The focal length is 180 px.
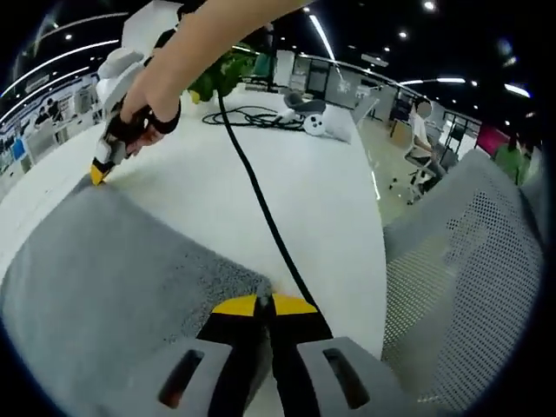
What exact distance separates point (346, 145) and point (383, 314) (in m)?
0.432

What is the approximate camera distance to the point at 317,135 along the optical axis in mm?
460

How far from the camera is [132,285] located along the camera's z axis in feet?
0.368

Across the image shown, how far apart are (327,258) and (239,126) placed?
0.407 m

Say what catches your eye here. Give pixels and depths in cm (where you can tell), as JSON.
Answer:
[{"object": "mesh chair", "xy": [469, 277]}, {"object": "white table", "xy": [331, 208], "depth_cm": 22.3}, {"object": "grey towel", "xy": [114, 287]}, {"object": "black cable", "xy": [262, 204]}]

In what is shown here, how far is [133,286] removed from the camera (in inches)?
4.39

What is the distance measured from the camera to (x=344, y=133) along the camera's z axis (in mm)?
453

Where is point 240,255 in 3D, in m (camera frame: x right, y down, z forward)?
(-0.027, 0.038, 0.155)

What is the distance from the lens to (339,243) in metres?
0.180

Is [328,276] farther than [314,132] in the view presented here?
No

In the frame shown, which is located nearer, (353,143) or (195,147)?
(195,147)

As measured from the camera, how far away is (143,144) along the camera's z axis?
196mm

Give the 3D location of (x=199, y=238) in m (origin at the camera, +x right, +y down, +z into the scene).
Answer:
(-0.067, 0.025, 0.162)

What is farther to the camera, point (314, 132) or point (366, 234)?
point (314, 132)

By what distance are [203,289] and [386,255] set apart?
0.627ft

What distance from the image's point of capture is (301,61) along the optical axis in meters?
4.390

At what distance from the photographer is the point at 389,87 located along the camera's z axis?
4095 millimetres

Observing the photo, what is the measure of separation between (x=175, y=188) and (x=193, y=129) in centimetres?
26.2
